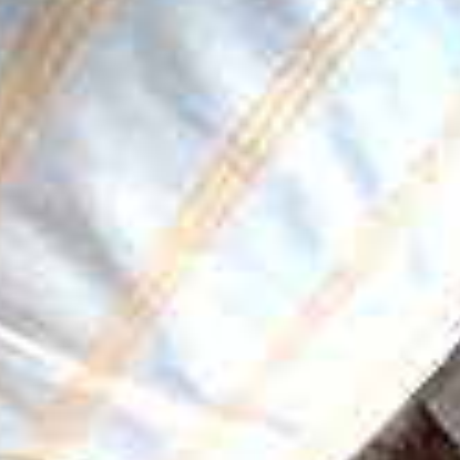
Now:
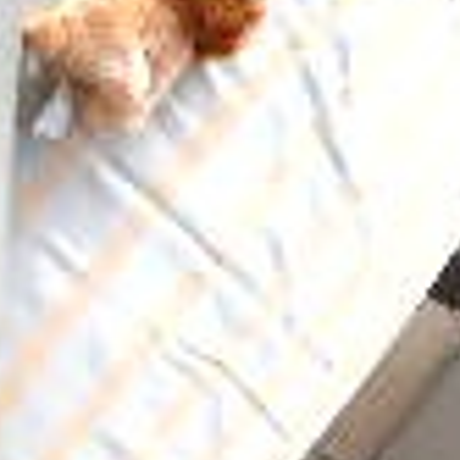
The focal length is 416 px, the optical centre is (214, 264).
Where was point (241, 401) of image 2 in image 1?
out of view
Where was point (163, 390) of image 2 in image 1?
out of view
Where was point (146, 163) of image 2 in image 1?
out of view
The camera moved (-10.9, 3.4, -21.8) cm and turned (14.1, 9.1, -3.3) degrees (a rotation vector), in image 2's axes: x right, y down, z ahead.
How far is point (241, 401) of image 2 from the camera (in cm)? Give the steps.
In image 1: out of view, so can't triangulate
Depth: about 36.1 cm
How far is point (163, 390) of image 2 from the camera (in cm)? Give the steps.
In image 1: out of view, so can't triangulate
Depth: about 32.7 cm
